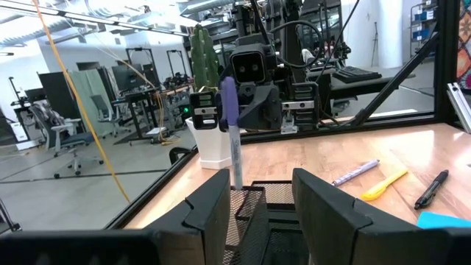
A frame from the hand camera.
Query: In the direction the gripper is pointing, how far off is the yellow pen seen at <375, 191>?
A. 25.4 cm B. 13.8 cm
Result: A.
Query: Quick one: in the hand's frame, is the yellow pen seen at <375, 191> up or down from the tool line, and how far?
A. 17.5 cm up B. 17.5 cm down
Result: B.
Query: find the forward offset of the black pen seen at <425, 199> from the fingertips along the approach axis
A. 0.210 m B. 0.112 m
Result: A.
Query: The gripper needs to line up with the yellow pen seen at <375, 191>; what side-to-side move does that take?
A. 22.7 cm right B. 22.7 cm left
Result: A.
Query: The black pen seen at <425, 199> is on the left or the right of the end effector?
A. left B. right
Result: B.
